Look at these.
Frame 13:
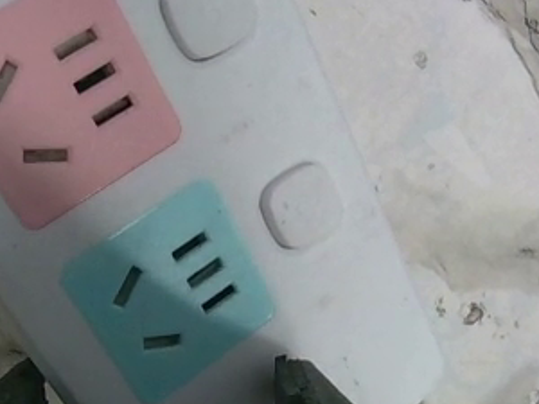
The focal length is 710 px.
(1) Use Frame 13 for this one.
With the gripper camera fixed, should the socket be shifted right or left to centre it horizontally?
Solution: right
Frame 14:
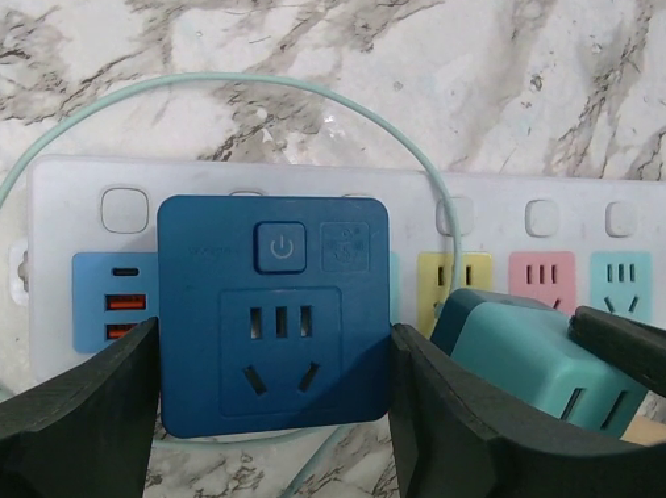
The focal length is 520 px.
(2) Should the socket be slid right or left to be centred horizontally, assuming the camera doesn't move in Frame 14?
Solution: left
